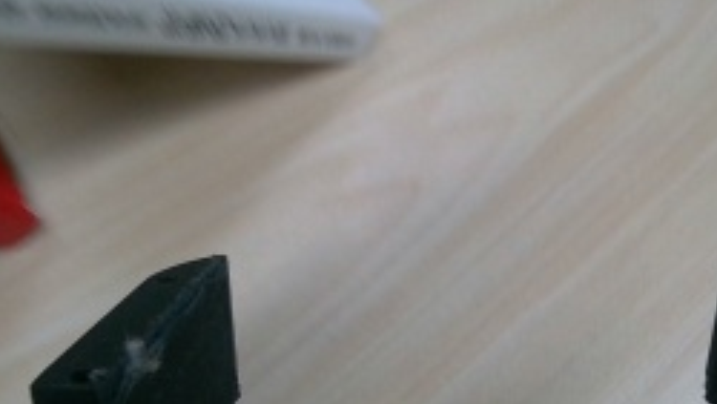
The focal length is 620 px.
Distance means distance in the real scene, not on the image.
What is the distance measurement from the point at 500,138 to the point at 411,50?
44mm

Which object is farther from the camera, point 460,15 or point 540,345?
point 460,15

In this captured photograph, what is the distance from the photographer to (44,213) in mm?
177

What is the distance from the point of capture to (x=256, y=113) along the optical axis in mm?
195

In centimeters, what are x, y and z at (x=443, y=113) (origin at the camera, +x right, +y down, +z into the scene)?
(2.7, -2.8, 19.6)

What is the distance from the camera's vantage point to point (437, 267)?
0.17 meters

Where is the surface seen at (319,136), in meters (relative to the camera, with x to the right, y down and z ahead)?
(-0.011, -0.020, 0.191)

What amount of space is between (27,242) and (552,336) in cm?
14.1

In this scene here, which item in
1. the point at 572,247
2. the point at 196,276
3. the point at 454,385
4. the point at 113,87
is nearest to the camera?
the point at 196,276

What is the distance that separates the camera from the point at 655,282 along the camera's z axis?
0.17 metres

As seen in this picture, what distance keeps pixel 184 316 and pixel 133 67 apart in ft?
0.47

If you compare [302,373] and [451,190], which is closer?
[302,373]

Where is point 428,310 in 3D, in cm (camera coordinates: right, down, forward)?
(1.9, 2.9, 16.2)

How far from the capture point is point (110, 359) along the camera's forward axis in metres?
0.07

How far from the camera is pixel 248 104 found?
0.645 feet

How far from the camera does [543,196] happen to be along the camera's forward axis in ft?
0.59

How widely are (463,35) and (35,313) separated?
0.501 feet

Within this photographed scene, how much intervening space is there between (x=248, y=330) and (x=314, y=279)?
2.2 cm

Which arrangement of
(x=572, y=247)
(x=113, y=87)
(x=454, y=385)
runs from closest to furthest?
(x=454, y=385) < (x=572, y=247) < (x=113, y=87)

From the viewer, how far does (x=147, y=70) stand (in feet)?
0.67

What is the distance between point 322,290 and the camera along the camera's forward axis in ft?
0.54

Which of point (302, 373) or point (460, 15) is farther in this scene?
point (460, 15)

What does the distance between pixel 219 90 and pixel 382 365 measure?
0.10m
